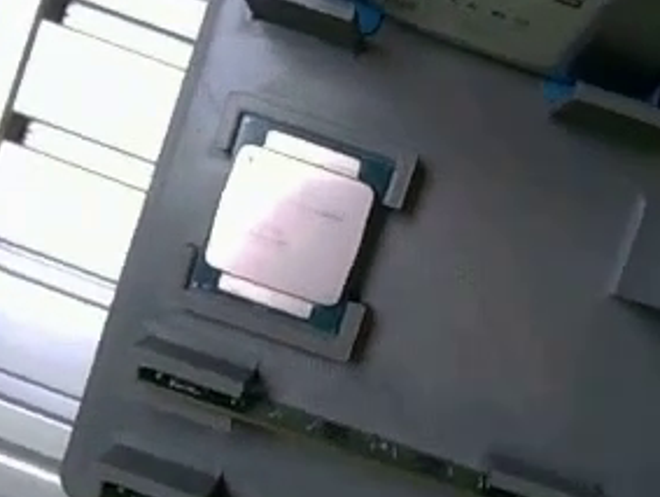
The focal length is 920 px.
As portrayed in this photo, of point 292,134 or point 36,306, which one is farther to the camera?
point 36,306

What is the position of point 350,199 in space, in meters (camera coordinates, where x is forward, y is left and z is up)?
(0.265, -0.006, 0.014)

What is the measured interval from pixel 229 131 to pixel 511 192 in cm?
8.5

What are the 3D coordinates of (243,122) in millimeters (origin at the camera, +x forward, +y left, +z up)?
(273, 25, 37)

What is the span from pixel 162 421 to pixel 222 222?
0.219ft

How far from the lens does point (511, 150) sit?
0.276m

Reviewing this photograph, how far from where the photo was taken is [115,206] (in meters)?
0.292

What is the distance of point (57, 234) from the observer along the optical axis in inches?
11.55

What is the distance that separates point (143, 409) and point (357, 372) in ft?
0.223

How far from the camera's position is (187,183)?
28.3 centimetres

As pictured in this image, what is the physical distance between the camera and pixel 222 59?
0.282 metres

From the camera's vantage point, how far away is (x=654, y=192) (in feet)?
0.896

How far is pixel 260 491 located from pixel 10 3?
171mm

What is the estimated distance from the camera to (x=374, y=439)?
0.275 m

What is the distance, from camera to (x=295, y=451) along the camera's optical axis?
282mm

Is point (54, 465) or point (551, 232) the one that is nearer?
point (551, 232)

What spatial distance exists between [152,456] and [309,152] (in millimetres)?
105

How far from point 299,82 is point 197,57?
33mm

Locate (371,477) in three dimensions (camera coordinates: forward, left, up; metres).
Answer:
(0.280, -0.013, -0.071)

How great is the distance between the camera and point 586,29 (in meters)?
0.219

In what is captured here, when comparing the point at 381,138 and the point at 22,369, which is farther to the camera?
the point at 22,369
